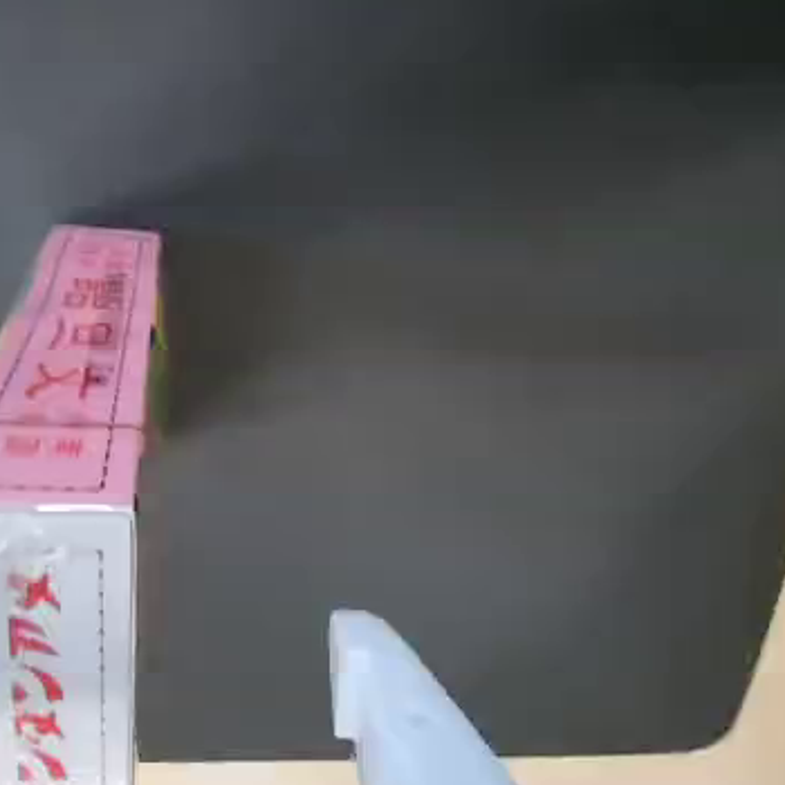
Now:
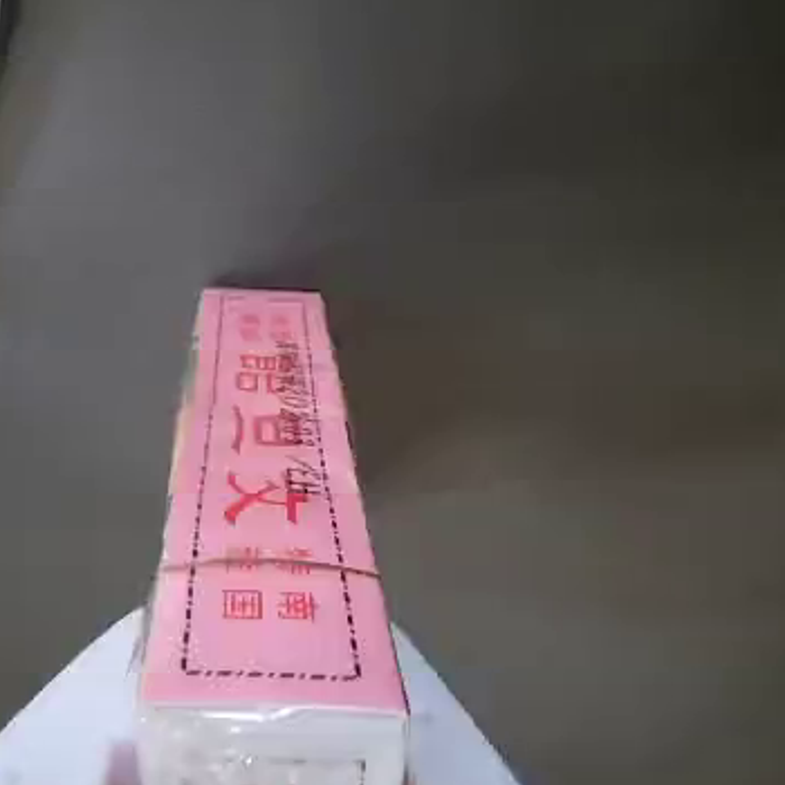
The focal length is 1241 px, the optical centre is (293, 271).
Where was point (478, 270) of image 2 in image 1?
[232, 237]
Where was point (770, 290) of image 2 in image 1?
[520, 242]
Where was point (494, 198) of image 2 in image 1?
[239, 169]
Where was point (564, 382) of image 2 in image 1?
[327, 340]
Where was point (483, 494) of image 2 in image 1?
[266, 452]
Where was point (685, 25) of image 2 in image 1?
out of view
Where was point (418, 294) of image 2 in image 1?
[180, 263]
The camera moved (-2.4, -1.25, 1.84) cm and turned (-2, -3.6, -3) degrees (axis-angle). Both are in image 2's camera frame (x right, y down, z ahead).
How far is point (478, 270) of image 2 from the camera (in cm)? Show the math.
Match in image 1: (232, 237)
Lens distortion: small
Without the rotation = (232, 237) rotated by (2, 3.6, 3) degrees = (313, 193)
Shift in x = 313 − 478 = -165 px
Pixels from centre = 313 − 293 = 20 px
Depth = (focal length × move right − pixels from centre × move ahead) / shift = (1241 × (-2.4) − 20 × 1.84) / (-165) = (-2978.4 − 36.8) / (-165) = -3015.2 / (-165) = 18.3 cm
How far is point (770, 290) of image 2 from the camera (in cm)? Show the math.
Match in image 1: (520, 242)
Lens distortion: too large to triangulate
Estimated depth ≈ 17.9 cm
